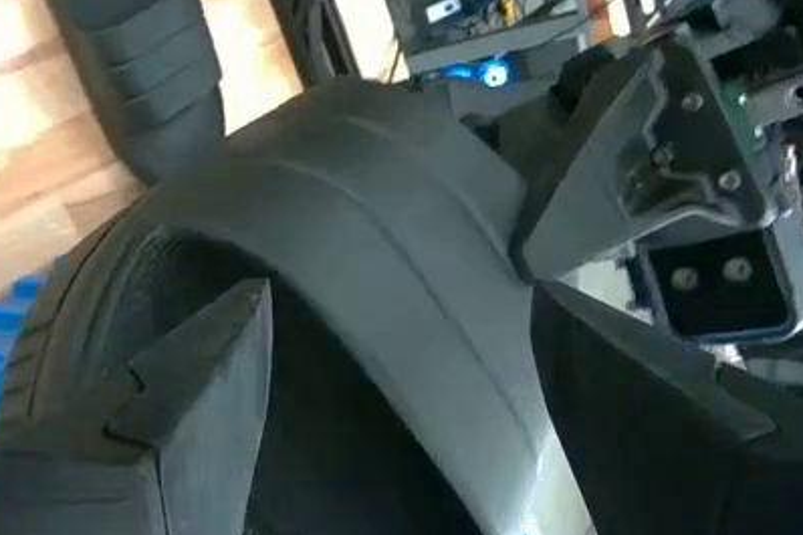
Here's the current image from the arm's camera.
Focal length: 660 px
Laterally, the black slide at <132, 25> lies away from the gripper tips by 16.1 centimeters to the left.
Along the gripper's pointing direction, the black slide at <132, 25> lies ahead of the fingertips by 35.6 centimeters.
